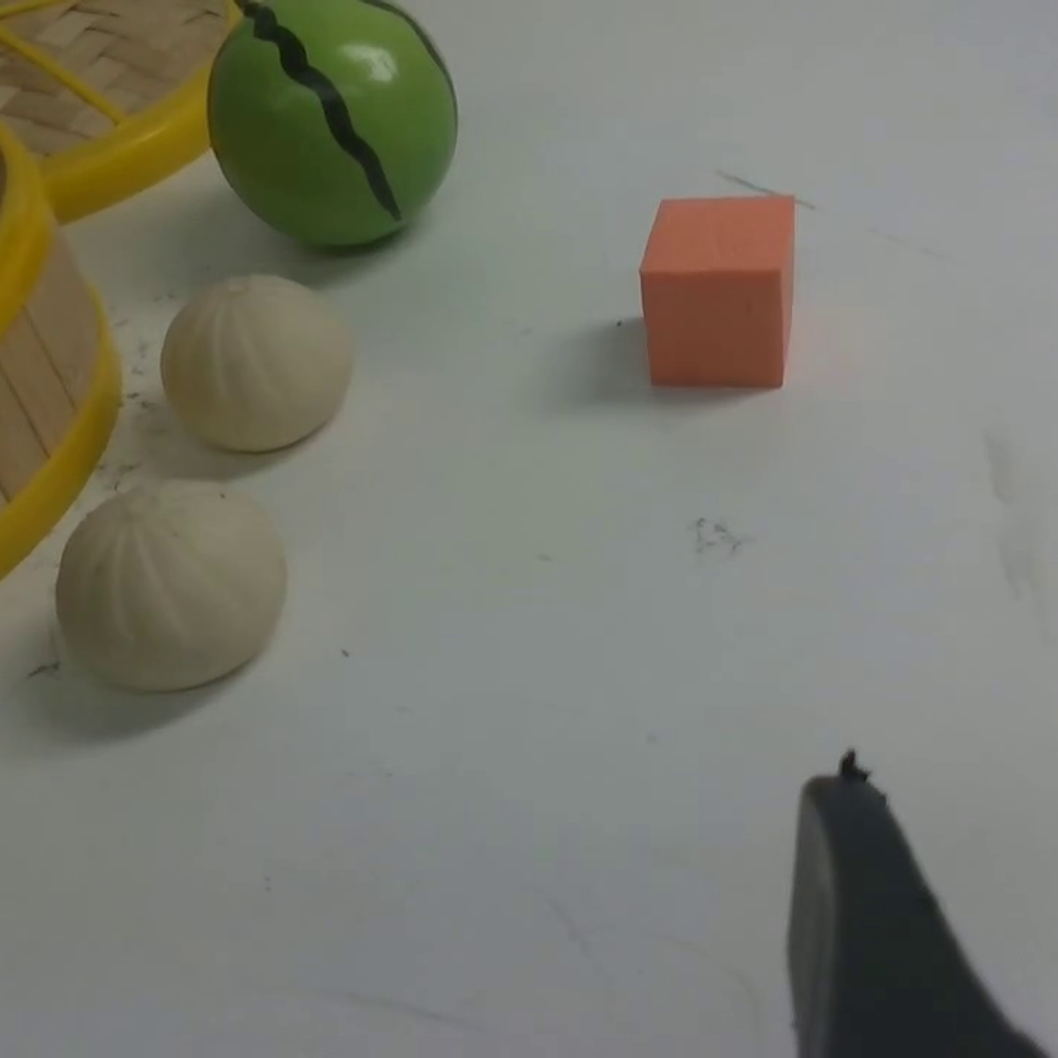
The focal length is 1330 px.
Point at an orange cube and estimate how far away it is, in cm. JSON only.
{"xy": [716, 262], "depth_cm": 32.1}
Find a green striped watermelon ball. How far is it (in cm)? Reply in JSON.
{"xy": [331, 83], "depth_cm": 37.7}
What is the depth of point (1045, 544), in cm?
28.3
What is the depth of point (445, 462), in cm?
34.4
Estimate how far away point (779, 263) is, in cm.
31.5
